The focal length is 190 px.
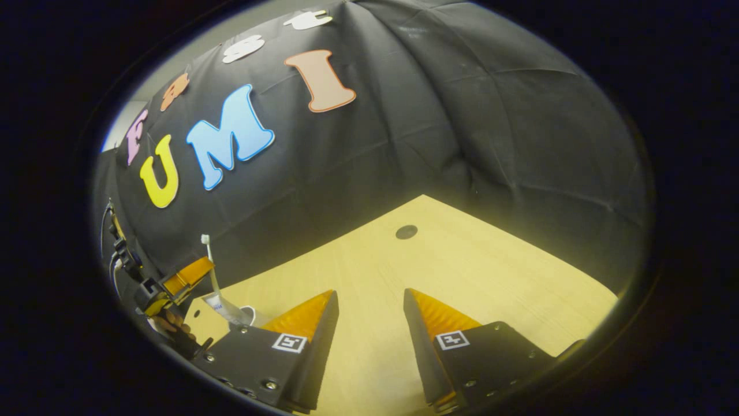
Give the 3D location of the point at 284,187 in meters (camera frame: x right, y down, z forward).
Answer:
(-0.268, -0.090, 0.529)

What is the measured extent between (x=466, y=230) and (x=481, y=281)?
0.148 meters

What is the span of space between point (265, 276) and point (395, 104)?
765 mm

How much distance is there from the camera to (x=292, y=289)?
1.287ft

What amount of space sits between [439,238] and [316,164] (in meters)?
0.422

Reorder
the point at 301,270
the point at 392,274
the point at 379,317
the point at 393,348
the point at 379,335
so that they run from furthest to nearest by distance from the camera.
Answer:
the point at 301,270 → the point at 392,274 → the point at 379,317 → the point at 379,335 → the point at 393,348

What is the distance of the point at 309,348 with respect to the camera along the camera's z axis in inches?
2.45

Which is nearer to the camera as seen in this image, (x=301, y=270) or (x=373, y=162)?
(x=301, y=270)

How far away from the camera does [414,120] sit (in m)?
0.545

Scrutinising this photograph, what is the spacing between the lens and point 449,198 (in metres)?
0.644

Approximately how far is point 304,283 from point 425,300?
36.8cm

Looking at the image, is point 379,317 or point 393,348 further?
point 379,317

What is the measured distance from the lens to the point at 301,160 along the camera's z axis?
0.516m

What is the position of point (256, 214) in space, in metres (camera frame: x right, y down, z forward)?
(-0.379, 0.004, 0.531)

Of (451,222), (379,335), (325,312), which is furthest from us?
(451,222)

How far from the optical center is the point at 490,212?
56.0 cm

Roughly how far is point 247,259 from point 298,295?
36.0 centimetres

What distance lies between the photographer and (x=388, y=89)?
19.75 inches

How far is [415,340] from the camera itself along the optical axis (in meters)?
0.085

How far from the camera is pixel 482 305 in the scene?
7.82 inches

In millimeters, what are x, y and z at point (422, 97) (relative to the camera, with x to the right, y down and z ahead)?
(180, -455, 508)

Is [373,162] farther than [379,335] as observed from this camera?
Yes

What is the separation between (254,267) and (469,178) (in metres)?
0.898
